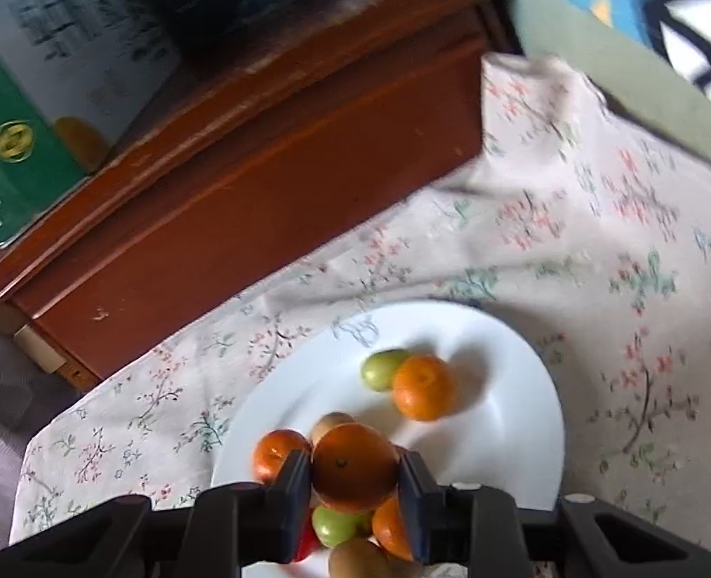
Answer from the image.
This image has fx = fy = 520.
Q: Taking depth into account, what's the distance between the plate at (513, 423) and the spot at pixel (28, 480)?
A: 453 mm
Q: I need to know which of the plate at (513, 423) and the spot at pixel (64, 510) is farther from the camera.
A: The spot at pixel (64, 510)
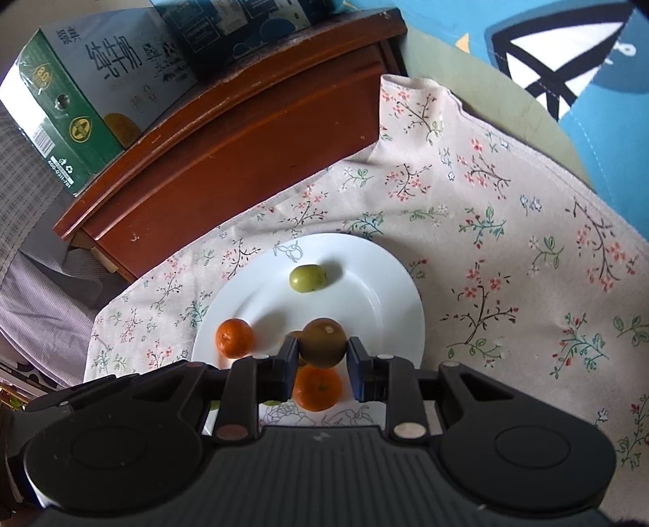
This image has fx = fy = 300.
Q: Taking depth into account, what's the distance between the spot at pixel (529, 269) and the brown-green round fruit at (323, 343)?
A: 162 mm
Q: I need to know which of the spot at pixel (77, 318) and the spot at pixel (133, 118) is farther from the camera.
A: The spot at pixel (77, 318)
